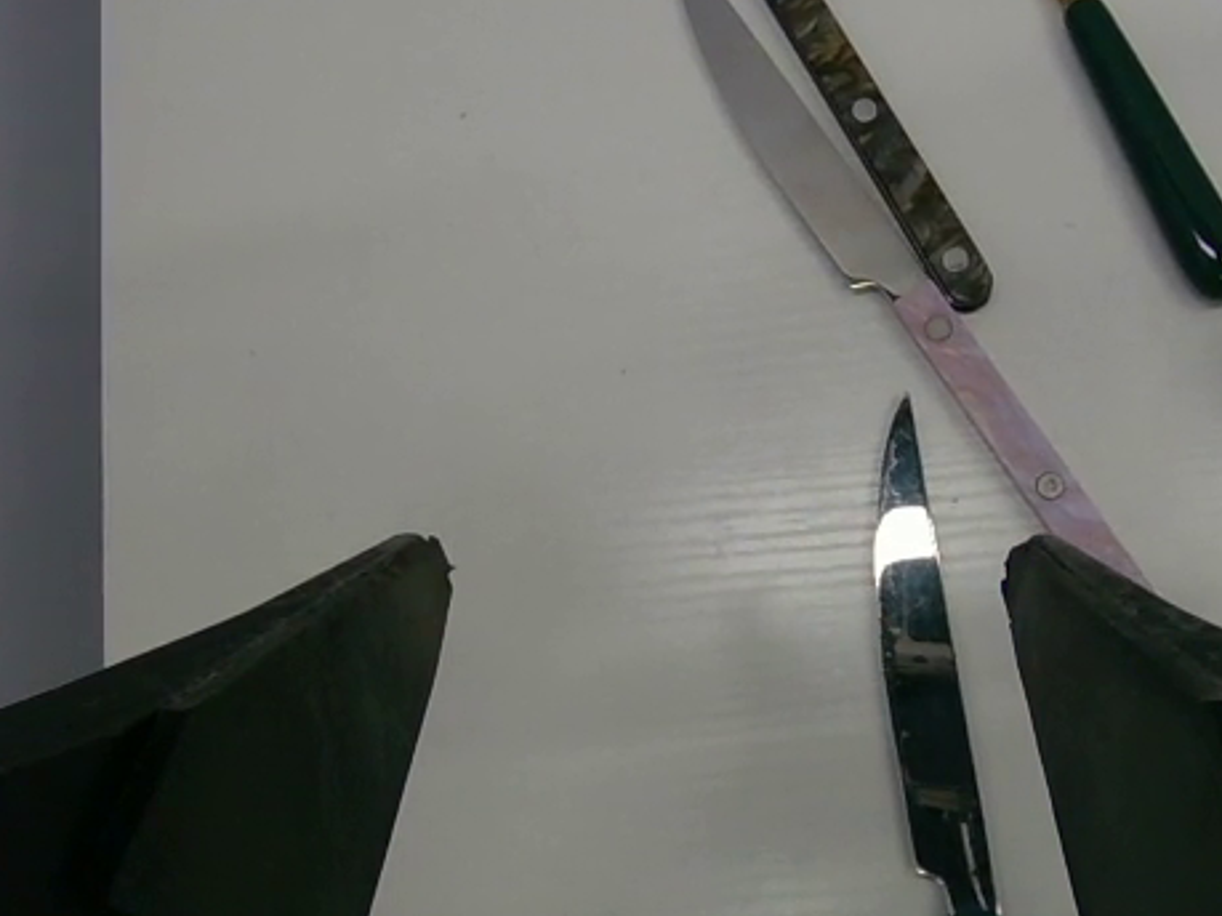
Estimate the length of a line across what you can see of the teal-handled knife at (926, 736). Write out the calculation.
Physical size ≈ 1.7 cm
Endpoints: (896, 742), (967, 730)
Size in the image = √((967 − 896)² + (742 − 730)²) = 72 px
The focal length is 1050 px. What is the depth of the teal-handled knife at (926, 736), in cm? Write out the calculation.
Depth = focal length × physical size / size in the image = 1050 × 1.7 / 72 = 24.8 cm
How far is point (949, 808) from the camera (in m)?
0.240
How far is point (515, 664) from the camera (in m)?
0.265
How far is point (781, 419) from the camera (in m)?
0.263
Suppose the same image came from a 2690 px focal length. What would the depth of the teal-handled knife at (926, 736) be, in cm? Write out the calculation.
Depth = focal length × physical size / size in the image = 2690 × 1.7 / 72 = 63.5 cm
